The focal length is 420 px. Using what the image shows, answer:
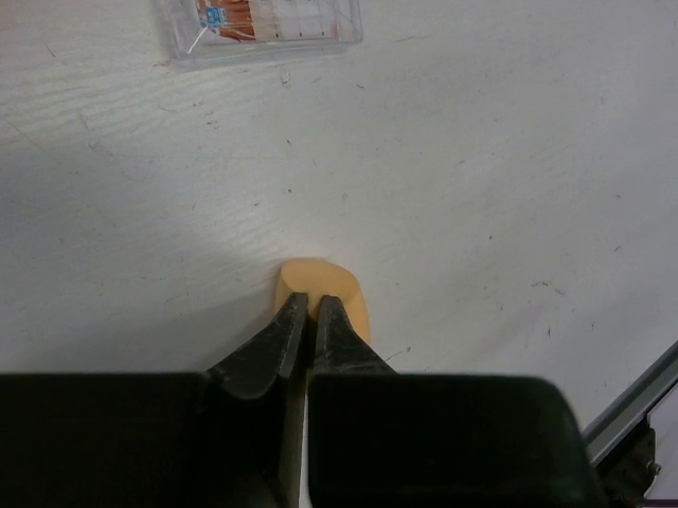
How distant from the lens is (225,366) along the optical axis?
83 millimetres

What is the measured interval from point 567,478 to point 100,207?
133mm

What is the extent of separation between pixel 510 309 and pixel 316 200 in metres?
0.141

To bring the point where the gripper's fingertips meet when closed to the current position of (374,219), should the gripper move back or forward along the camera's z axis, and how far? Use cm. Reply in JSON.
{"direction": "forward", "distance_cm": 2.7}

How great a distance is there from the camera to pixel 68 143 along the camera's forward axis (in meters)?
0.118

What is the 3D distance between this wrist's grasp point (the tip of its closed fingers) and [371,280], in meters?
0.041

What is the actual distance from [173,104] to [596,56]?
23.3cm

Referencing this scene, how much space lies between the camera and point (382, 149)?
17.2 centimetres

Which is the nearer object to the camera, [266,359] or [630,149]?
[266,359]

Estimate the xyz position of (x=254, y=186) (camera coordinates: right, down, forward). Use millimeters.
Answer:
(-27, -25, 148)

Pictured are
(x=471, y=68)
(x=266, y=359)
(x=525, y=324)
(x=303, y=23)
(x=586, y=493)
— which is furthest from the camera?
(x=525, y=324)

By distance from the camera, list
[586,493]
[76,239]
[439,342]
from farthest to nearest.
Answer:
[439,342] → [76,239] → [586,493]

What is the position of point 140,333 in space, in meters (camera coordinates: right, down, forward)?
(-0.063, 0.025, 0.138)

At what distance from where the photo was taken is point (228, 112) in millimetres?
138

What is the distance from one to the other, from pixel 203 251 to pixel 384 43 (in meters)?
0.106

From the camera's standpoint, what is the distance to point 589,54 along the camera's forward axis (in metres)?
0.228

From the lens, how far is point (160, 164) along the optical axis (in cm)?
13.1

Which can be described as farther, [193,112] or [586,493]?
[193,112]

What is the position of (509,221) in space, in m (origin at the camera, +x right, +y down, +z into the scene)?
(0.095, -0.019, 0.221)

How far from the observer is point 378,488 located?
2.9 cm

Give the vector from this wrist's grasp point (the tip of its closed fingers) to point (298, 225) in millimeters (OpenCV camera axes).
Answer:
(-7, -29, 10)

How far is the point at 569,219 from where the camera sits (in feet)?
0.815

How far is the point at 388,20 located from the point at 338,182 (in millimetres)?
66

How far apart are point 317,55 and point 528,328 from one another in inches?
7.72

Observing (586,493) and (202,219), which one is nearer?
(586,493)

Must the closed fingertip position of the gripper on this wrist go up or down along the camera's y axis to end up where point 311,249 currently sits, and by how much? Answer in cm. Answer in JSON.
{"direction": "up", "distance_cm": 2.0}

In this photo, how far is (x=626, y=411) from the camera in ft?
1.124
